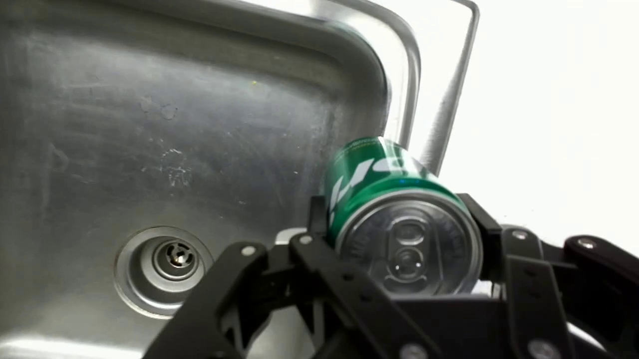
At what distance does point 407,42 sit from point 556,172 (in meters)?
0.175

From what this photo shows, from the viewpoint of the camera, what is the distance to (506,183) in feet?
1.020

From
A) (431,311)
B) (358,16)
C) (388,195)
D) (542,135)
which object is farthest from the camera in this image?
(542,135)

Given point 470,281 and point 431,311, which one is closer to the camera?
point 431,311

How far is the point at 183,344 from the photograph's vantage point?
8.1 centimetres

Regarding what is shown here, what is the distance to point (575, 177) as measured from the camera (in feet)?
1.043

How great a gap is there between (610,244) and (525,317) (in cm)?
6.0

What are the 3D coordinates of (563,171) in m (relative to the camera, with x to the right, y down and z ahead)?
(0.208, -0.007, 0.315)

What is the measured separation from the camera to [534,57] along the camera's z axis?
0.945 feet

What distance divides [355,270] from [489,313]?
0.035 meters

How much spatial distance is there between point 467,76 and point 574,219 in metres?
0.166

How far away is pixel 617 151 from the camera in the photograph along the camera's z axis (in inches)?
12.51

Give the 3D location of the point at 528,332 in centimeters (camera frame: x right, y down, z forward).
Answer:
(4.2, 3.1, 7.5)

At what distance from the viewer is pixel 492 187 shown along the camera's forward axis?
0.310 meters

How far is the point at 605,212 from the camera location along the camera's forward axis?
1.080ft

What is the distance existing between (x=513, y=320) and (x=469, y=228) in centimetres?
6.3

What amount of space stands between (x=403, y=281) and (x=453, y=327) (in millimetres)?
59

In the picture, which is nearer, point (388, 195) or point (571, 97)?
point (388, 195)

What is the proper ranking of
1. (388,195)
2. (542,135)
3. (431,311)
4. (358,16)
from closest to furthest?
(431,311), (388,195), (358,16), (542,135)

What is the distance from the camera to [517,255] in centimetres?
11.4

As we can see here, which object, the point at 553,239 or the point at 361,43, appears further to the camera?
the point at 553,239

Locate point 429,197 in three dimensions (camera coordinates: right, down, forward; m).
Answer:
(0.041, 0.006, 0.138)

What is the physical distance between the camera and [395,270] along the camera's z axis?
14.5 centimetres
